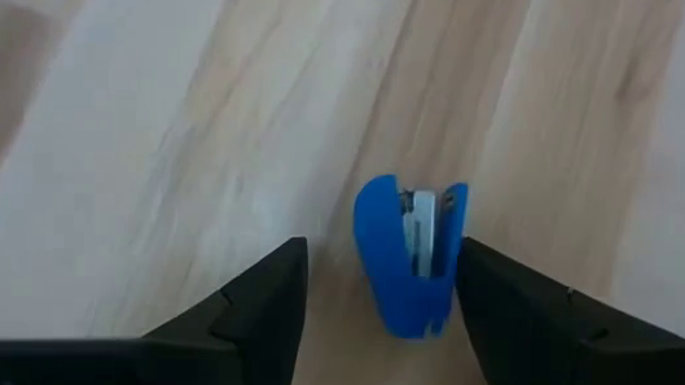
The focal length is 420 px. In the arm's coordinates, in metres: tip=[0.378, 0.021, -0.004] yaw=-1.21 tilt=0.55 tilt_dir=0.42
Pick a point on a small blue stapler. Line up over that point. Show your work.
Small blue stapler: at (402, 256)
Where the gripper would land: (384, 255)
Gap right in the image: about 0.004 m
Gap up in the image: about 0.000 m
Image right, in the arm's axes = (cos(yaw), sin(yaw)) = (cos(-1.21), sin(-1.21)) = (0.353, -0.936)
Image up, in the arm's axes = (-sin(yaw), cos(yaw)) = (0.936, 0.353)
Move = gap right * image right + gap up * image up = 0.004 * (0.353, -0.936) + 0.000 * (0.936, 0.353) = (0.001, -0.004) m
Target = tip + move = (0.378, 0.021) + (0.001, -0.004) = (0.379, 0.017) m
Length of the move = sqrt(0.001^2 + (-0.004)^2) = 0.004 m
Already lined up (within 0.02 m)? 0.004 < 0.02, so yes
